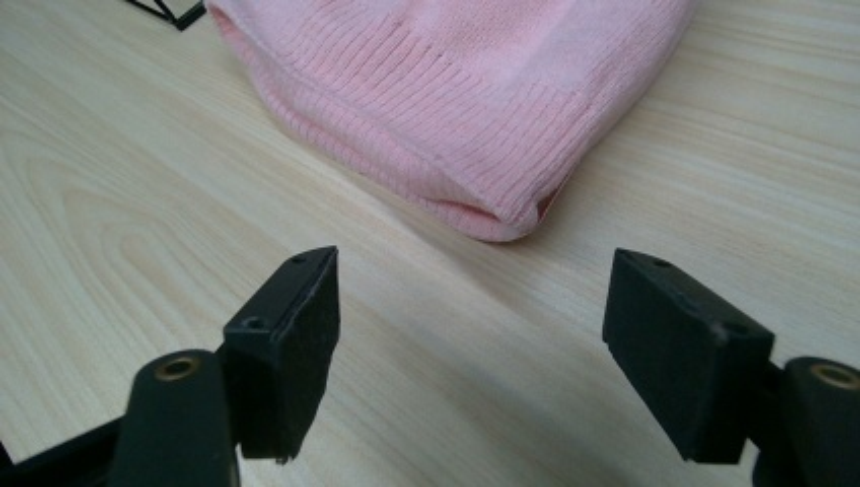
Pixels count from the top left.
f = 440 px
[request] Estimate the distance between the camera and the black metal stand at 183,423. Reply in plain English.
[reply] 6.6 cm or so.
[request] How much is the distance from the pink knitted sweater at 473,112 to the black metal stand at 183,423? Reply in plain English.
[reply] Roughly 11.8 cm.
